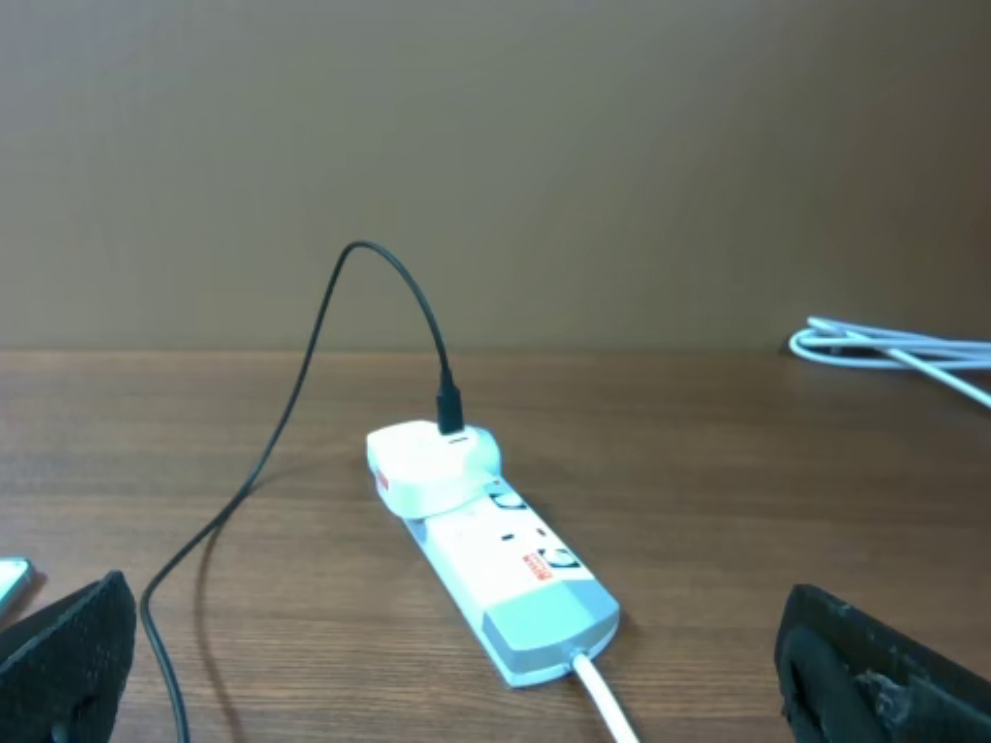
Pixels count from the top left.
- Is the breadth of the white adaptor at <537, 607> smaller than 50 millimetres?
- No.
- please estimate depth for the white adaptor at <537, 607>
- Roughly 12.4 inches.
